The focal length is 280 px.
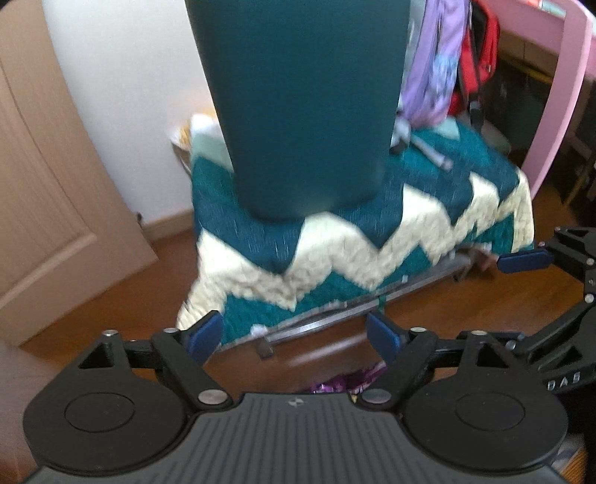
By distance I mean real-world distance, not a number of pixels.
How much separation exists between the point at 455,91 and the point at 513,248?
0.376 meters

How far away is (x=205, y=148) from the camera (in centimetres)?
49.9

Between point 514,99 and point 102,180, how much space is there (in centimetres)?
124.0

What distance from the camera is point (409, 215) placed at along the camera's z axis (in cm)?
35.5

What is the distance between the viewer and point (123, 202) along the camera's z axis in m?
0.646

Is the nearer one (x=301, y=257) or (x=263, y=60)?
(x=263, y=60)

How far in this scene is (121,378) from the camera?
60 mm

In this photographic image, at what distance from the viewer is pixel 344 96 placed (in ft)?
0.759

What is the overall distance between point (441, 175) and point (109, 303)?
0.936m

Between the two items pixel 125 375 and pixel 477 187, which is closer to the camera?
pixel 125 375

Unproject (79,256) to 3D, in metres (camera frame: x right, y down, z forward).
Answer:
(-0.619, 0.024, 0.628)

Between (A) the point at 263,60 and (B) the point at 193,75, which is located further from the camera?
(B) the point at 193,75

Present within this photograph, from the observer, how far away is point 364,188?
34.5 centimetres

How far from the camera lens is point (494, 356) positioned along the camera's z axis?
0.073m

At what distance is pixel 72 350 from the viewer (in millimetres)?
632

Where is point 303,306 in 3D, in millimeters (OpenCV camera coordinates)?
(12, 93, 438)

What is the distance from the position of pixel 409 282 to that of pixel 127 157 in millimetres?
773

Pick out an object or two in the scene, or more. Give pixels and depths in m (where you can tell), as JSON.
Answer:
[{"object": "teal-and-cream zigzag cushion", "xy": [372, 238], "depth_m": 0.354}, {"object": "pink desk leg", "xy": [558, 96]}, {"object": "red bag", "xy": [472, 56], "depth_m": 0.410}, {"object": "dark teal trash bin", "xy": [301, 104], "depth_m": 0.229}, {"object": "purple shiny wrapper", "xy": [342, 383], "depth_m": 0.535}]
